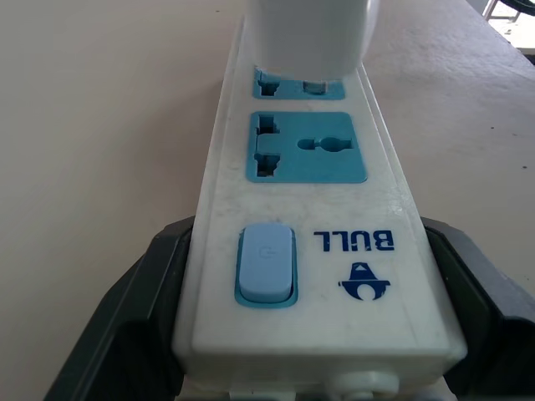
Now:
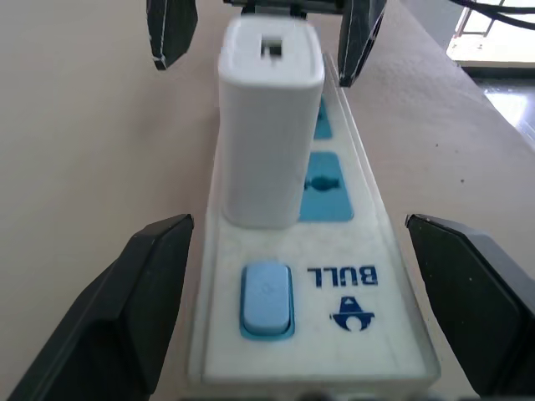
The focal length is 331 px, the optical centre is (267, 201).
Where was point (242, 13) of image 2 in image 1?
out of view
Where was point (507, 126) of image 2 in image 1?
out of view
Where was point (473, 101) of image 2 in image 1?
[529, 80]
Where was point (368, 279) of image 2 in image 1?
moved
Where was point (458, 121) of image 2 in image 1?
[514, 102]
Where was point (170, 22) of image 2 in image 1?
out of view
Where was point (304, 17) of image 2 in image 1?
out of view
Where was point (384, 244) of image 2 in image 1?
moved
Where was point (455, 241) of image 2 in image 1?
on the gripper
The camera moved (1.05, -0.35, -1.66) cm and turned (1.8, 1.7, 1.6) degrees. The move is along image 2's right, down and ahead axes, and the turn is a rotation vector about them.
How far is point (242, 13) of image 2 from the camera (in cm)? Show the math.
In image 1: out of view, so can't triangulate
Estimated depth ≈ 18.1 cm
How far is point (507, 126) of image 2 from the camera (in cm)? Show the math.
In image 1: out of view, so can't triangulate
Estimated depth ≈ 19.5 cm
